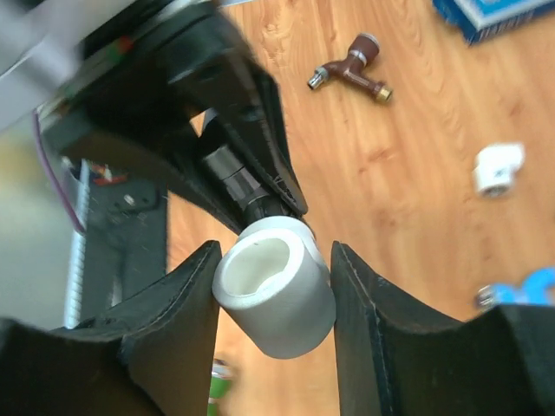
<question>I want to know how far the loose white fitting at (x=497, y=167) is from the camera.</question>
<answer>~0.410 meters</answer>
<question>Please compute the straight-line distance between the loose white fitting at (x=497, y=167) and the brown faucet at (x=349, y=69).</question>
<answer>~0.224 meters</answer>
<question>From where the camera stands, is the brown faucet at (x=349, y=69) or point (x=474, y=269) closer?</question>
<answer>point (x=474, y=269)</answer>
